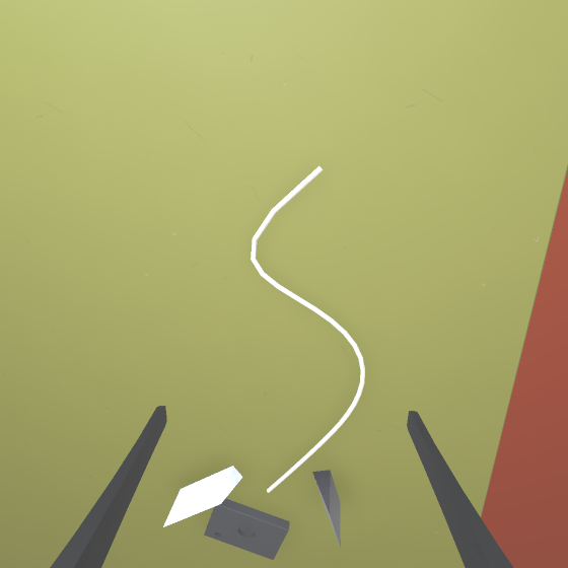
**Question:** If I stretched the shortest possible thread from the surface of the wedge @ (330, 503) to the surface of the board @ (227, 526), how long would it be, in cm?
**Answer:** 5.9 cm

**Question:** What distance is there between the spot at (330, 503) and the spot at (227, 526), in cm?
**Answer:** 17.1 cm

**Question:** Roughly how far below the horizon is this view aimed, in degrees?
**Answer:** 68°

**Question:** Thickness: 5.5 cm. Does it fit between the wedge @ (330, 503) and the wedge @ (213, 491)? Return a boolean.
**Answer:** True

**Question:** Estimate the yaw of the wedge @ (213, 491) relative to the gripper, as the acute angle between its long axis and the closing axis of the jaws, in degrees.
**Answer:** 35°

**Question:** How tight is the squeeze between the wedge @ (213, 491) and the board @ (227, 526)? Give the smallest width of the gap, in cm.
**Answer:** 1.2 cm

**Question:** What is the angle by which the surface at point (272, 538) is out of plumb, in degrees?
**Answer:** 90°

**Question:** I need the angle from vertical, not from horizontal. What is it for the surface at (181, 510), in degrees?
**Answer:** 0°

